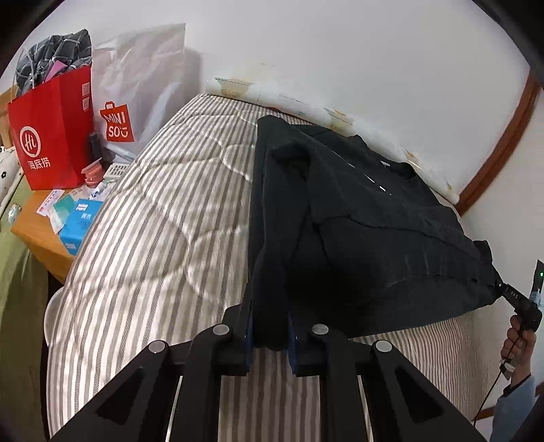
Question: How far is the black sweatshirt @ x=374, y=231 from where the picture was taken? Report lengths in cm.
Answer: About 16.3 centimeters

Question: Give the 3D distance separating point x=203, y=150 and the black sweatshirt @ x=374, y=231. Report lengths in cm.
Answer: About 21.4 centimeters

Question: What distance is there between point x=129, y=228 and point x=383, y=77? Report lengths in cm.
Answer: About 54.3 centimeters

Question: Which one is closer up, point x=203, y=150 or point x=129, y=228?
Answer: Point x=129, y=228

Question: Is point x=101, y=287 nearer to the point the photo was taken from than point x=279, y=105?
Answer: Yes

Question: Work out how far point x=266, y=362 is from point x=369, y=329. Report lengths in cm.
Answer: About 8.2 centimeters

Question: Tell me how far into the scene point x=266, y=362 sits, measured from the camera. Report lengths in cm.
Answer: About 12.4 centimeters

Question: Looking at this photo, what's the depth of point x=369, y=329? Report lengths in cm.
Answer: About 13.8 centimeters

